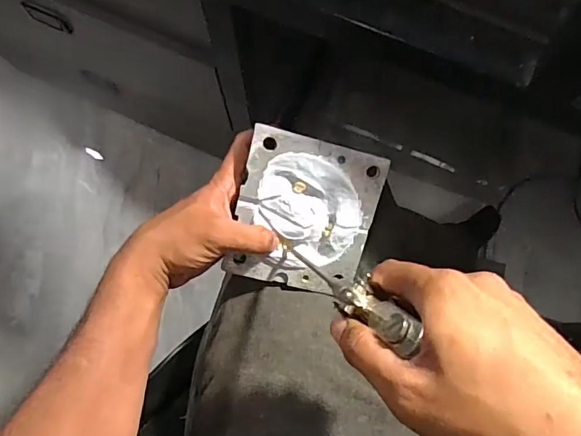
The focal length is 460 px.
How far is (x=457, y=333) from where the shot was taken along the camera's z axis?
0.192 m

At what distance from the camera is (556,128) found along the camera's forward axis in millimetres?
1009

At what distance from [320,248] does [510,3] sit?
860 mm

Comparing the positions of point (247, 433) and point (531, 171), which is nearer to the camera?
point (247, 433)

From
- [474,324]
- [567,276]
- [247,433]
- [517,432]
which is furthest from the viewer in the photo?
[567,276]

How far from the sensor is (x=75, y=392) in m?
0.306

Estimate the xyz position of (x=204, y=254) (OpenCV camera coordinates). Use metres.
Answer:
(-0.065, 0.027, 0.352)

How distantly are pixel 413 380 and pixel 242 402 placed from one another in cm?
20.8

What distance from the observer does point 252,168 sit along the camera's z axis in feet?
1.214

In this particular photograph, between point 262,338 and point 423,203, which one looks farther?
point 423,203

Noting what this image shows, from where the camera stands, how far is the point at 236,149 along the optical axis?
1.269ft

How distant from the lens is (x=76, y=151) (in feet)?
3.374

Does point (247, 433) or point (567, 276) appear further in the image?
point (567, 276)

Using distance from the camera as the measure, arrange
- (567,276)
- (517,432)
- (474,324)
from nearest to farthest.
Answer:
(517,432) < (474,324) < (567,276)

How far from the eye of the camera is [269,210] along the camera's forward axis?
0.379 meters

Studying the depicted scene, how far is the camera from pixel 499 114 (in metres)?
1.036

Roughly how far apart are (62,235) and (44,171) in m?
0.151

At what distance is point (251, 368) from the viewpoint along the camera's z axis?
0.374 m

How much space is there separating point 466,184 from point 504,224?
129 millimetres

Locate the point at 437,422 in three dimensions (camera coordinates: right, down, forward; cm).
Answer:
(6.0, 8.4, 18.8)

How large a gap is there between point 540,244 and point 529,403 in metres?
0.933

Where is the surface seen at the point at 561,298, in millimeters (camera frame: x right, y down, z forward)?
(549, 163, 929)
